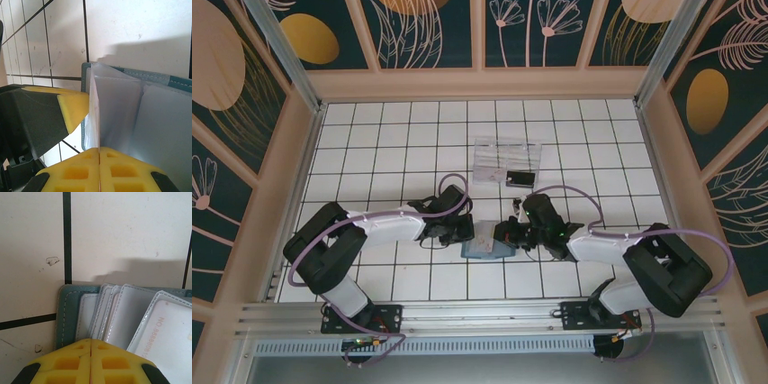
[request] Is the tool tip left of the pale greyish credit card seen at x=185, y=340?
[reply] Yes
